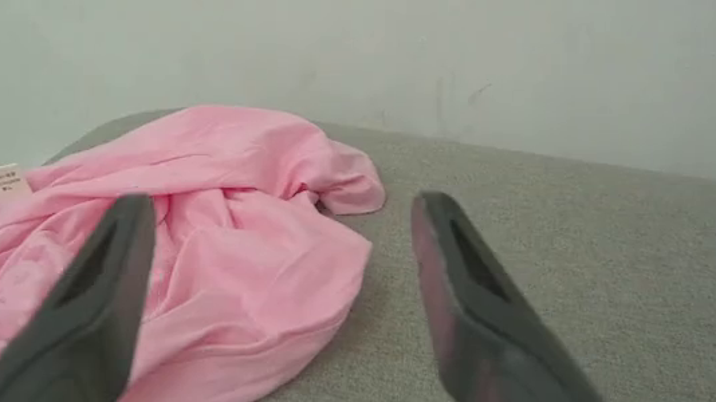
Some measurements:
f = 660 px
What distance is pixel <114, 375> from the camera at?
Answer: Around 83 millimeters
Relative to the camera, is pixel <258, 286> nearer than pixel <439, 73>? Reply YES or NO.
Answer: YES
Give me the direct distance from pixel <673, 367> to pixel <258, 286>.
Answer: Around 192 millimeters
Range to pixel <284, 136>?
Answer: Around 418 millimeters
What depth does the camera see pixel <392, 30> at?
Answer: Around 649 millimeters
